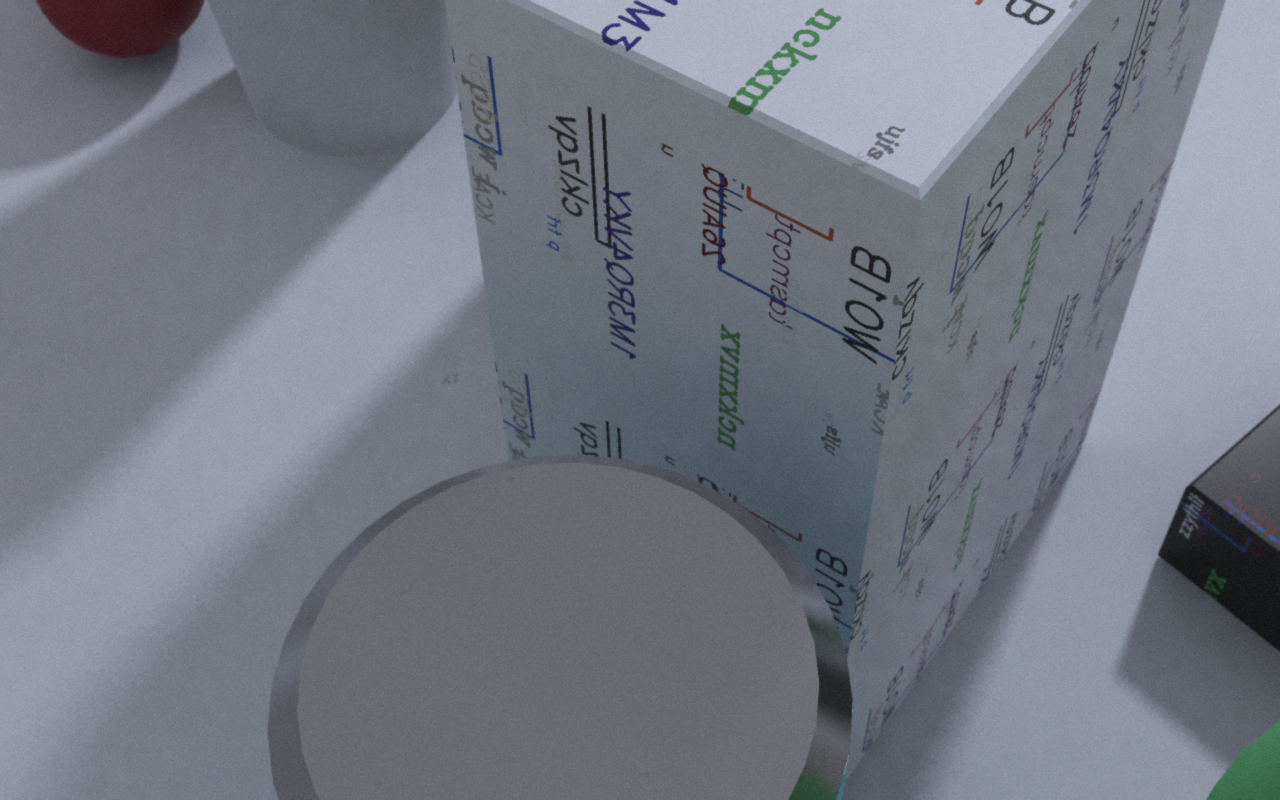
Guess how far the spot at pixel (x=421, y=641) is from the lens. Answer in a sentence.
The spot at pixel (x=421, y=641) is at a depth of 0.196 m.

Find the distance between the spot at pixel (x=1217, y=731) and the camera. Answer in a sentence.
In this image, the depth of the spot at pixel (x=1217, y=731) is roughly 0.320 m.

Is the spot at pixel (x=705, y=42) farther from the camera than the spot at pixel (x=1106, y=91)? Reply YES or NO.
NO.

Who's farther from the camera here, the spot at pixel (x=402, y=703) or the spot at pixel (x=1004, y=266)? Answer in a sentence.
Given the spot at pixel (x=402, y=703) and the spot at pixel (x=1004, y=266), the farther one from the lens is the spot at pixel (x=1004, y=266).

